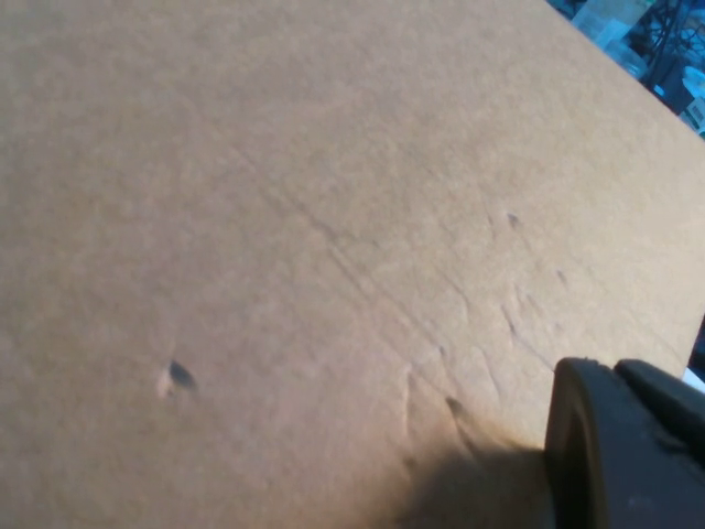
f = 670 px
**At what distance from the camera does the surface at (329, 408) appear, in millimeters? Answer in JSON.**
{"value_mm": 98}

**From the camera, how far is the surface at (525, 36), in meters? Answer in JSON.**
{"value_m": 0.223}

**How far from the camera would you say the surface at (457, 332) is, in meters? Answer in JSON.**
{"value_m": 0.121}

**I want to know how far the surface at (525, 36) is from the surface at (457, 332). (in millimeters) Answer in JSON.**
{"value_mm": 142}

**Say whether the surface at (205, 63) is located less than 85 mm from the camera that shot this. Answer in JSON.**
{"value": false}

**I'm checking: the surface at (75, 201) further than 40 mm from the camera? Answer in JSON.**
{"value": true}

